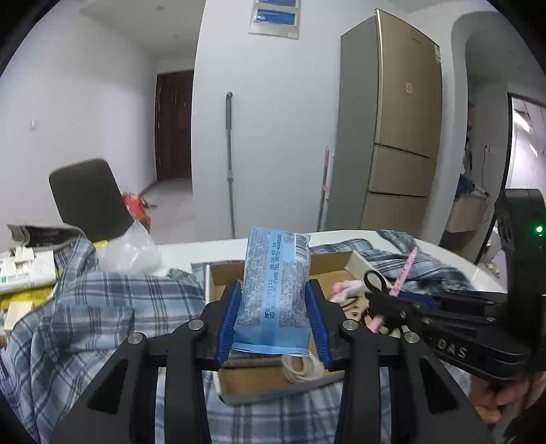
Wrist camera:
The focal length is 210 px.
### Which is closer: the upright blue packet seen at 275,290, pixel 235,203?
the upright blue packet seen at 275,290

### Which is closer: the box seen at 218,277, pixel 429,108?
the box seen at 218,277

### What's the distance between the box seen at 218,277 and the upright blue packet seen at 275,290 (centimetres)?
approx. 20.1 centimetres

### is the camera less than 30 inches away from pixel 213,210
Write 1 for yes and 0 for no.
0

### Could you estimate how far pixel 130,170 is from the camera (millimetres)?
approx. 2482 millimetres

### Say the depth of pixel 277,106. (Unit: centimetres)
approx. 115.8 centimetres

